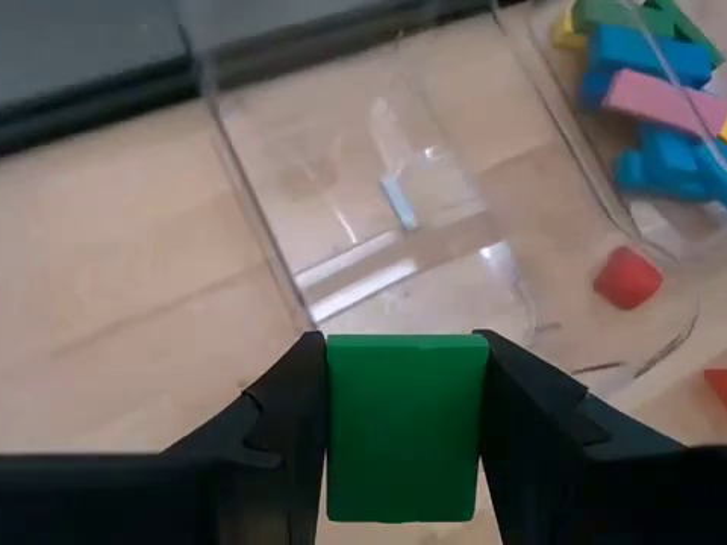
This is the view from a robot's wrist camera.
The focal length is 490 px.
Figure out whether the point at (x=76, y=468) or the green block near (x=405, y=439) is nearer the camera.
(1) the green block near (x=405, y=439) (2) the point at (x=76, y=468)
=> 2
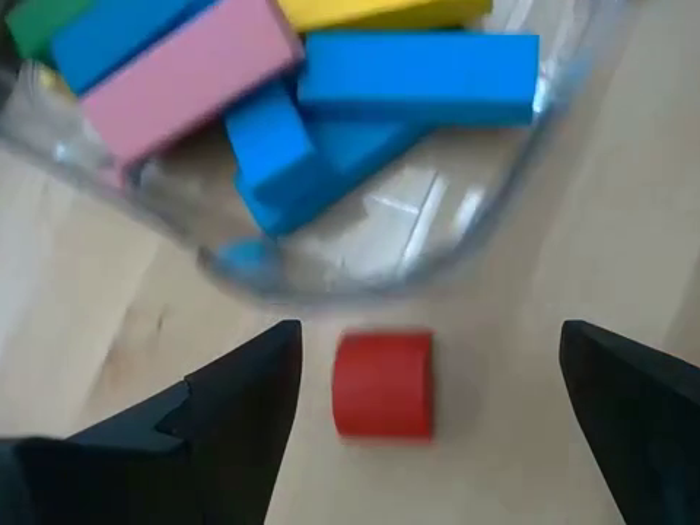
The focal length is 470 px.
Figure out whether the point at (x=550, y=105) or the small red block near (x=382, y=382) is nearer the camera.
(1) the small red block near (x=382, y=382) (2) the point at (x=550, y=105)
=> 1
